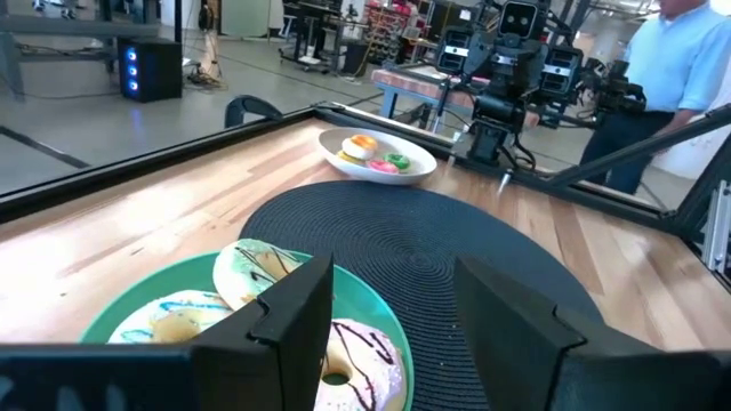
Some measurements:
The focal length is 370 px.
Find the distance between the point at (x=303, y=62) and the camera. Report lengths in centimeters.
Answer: It's 437.1 cm away.
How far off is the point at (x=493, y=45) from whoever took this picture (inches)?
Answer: I'd say 20.7 in.
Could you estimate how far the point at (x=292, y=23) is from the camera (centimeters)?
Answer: It's about 432.4 cm away.
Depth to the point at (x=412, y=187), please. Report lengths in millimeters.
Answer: Close to 583 mm.
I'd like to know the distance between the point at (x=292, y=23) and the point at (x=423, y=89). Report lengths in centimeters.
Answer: About 364.8 cm apart.
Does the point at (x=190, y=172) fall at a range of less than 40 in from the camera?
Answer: Yes.
